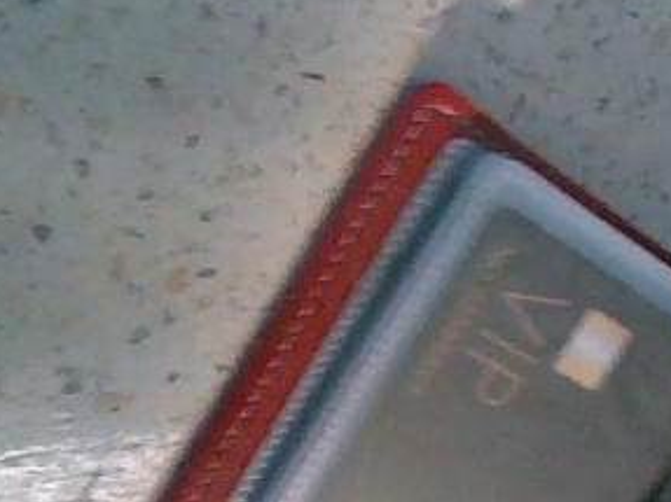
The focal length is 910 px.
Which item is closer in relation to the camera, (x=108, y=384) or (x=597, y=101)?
(x=108, y=384)

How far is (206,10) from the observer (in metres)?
0.12

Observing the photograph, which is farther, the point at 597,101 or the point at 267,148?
the point at 597,101

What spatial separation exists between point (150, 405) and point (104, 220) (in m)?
0.03

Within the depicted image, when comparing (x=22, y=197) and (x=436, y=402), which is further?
(x=436, y=402)

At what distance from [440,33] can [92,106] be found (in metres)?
0.05

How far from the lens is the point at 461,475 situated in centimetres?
14.7

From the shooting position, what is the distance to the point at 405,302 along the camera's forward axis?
13.9cm

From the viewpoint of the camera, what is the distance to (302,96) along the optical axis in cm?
12.8

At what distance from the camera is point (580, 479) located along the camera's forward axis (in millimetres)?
151

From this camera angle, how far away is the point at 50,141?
116 mm

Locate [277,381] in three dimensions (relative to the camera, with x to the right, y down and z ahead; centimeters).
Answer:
(-0.9, 2.0, 13.8)

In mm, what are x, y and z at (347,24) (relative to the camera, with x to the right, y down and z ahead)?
(2, -30, 128)

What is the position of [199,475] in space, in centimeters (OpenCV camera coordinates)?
(-2.0, 3.4, 13.8)

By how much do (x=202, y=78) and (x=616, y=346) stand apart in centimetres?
7.6

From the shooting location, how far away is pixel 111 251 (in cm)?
12.3

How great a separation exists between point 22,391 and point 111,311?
15 millimetres

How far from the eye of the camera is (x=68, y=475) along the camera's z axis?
12.9cm

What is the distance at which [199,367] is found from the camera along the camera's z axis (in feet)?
0.44
